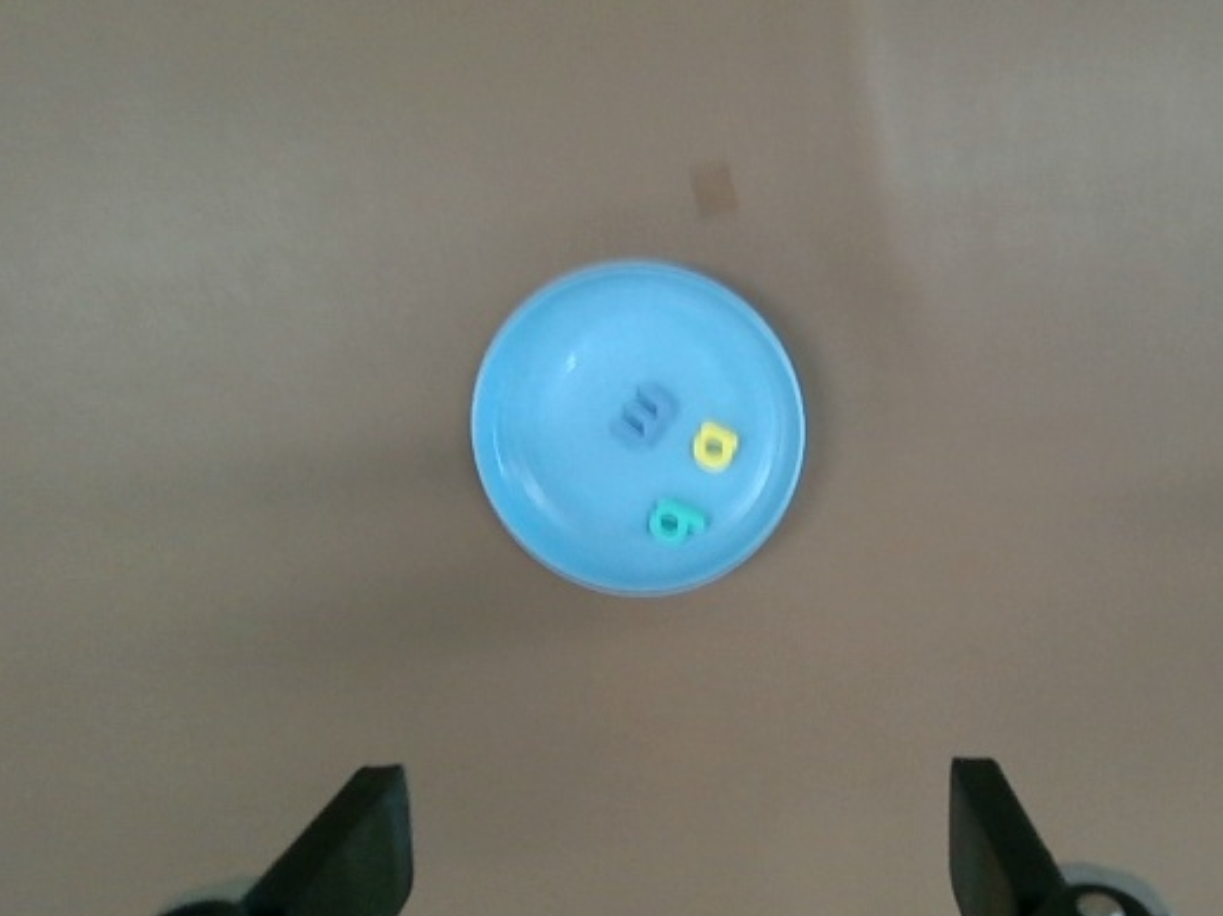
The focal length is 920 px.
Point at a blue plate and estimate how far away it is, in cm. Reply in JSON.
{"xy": [636, 404], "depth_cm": 55.5}
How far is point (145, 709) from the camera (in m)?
0.603
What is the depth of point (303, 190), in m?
0.545
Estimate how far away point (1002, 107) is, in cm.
52.9
